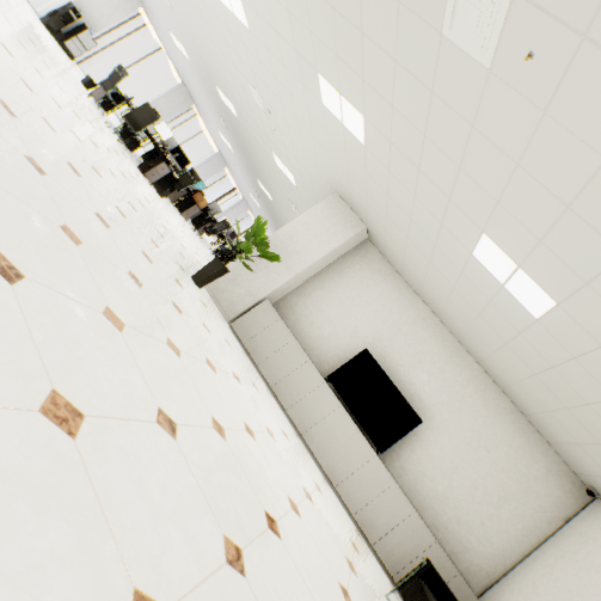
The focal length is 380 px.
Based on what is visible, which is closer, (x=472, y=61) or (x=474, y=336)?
(x=472, y=61)

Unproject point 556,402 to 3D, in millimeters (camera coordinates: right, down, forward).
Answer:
(3202, 1271, 4526)

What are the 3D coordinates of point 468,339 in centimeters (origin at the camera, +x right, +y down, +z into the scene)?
(266, 62, 581)

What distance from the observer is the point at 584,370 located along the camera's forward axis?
11.9 feet

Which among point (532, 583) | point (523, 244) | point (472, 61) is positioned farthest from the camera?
point (532, 583)

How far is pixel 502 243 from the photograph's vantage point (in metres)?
3.62

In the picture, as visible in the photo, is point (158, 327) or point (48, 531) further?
point (158, 327)

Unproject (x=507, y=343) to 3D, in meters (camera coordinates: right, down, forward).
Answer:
(2.69, 0.56, 4.76)

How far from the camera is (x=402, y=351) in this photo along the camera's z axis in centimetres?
637

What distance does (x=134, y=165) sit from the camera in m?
9.72

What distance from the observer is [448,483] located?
5557 mm

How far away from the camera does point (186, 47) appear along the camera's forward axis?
11283 millimetres

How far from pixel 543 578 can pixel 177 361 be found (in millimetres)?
5063

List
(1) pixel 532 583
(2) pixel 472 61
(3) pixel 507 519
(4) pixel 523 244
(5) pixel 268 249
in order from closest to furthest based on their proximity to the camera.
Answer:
(2) pixel 472 61 → (4) pixel 523 244 → (1) pixel 532 583 → (3) pixel 507 519 → (5) pixel 268 249

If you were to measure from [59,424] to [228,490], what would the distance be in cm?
120

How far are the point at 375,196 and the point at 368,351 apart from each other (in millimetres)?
2458

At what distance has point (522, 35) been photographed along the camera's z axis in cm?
225

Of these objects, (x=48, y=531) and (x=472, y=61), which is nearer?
(x=48, y=531)

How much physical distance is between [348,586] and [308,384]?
3.03m

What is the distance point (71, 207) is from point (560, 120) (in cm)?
354

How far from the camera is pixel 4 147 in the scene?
8.78 ft

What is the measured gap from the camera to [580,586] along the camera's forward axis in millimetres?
3837

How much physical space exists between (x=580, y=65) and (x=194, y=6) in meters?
8.56
